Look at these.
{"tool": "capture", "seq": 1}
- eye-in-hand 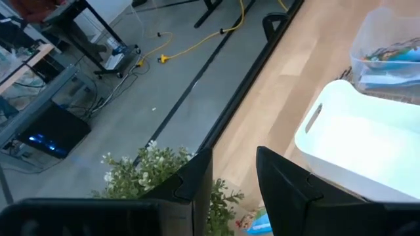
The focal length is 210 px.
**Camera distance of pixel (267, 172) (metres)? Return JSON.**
{"result_m": 0.09}

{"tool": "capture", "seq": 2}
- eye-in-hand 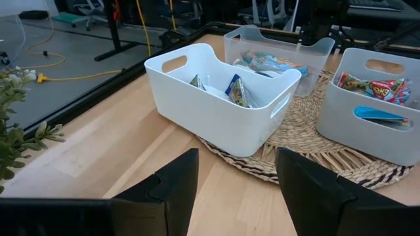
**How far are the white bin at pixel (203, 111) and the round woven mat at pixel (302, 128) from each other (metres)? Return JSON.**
{"result_m": 0.17}

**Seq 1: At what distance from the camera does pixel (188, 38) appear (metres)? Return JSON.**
{"result_m": 3.04}

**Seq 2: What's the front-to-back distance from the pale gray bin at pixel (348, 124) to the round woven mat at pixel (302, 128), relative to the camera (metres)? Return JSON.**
{"result_m": 0.05}

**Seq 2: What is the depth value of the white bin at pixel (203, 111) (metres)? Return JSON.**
{"result_m": 0.27}

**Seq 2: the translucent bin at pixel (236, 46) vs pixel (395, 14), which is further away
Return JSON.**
{"result": "pixel (395, 14)"}

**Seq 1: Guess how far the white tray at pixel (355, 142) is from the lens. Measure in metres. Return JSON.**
{"result_m": 0.34}

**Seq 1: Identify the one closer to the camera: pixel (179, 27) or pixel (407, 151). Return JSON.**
{"result": "pixel (407, 151)"}

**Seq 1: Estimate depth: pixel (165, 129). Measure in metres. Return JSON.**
{"result_m": 2.08}

